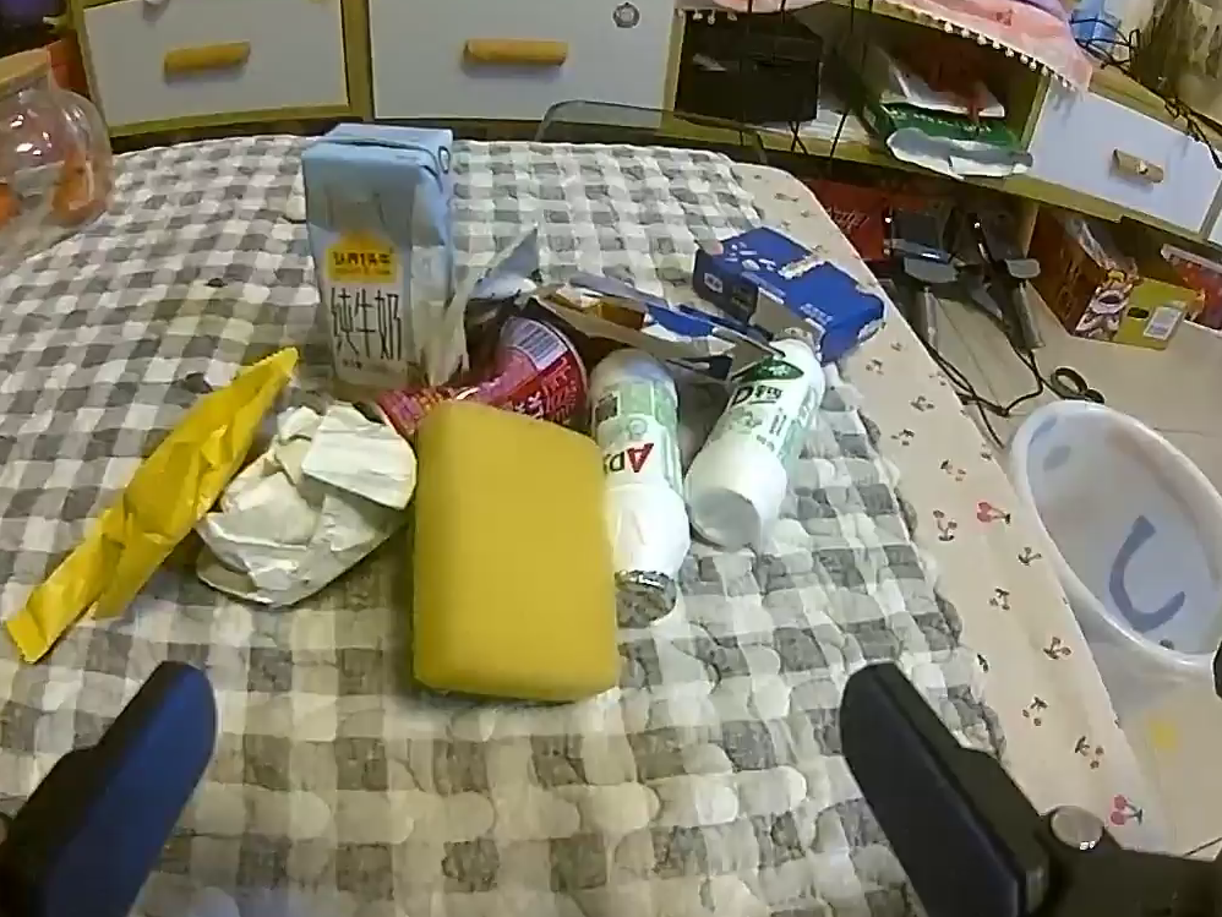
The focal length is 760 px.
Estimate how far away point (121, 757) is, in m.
0.08
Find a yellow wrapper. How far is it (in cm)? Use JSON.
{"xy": [178, 482], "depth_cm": 21.9}
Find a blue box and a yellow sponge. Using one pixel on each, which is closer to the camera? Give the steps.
Blue box: pixel (784, 289), depth ≈ 35.7 cm
Yellow sponge: pixel (511, 544), depth ≈ 21.3 cm
Depths: 21.3 < 35.7
Closer to the camera: yellow sponge
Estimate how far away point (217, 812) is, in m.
0.20
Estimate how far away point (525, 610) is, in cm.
20.7
